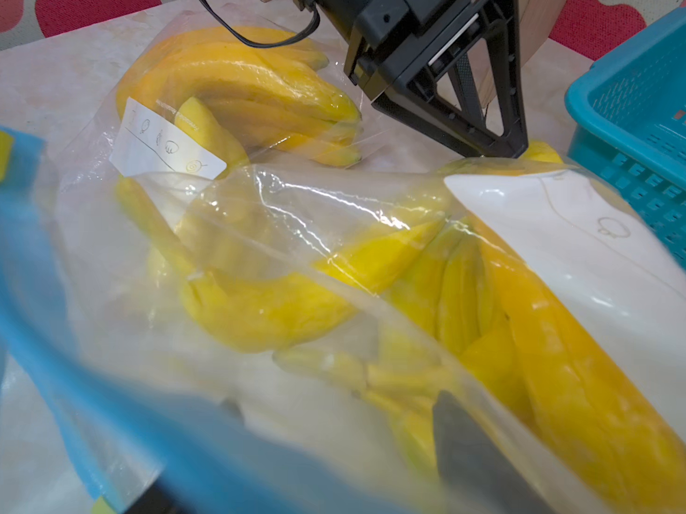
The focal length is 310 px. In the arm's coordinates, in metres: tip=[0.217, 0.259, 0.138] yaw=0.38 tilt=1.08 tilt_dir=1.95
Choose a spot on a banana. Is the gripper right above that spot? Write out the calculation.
Banana: pixel (219, 70)
Going straight down, the gripper lands at: (334, 441)
Error right in the picture: about -0.092 m
Error up in the picture: about 0.220 m
Picture right, in the arm's axes = (cos(yaw), sin(yaw)) = (cos(0.38), sin(0.38)) = (0.929, 0.371)
Picture up, in the arm's axes = (-sin(yaw), cos(yaw)) = (-0.371, 0.929)
Move = error right * picture right + error up * picture up = -0.092 * (0.929, 0.371) + 0.220 * (-0.371, 0.929) = (-0.167, 0.170) m
Target = tip + move = (0.217, 0.259) + (-0.167, 0.170) = (0.050, 0.429) m
Length of the move = sqrt((-0.167)^2 + 0.170^2) = 0.238 m
Lined up (within 0.02 m)? 0.238 >= 0.02, so no
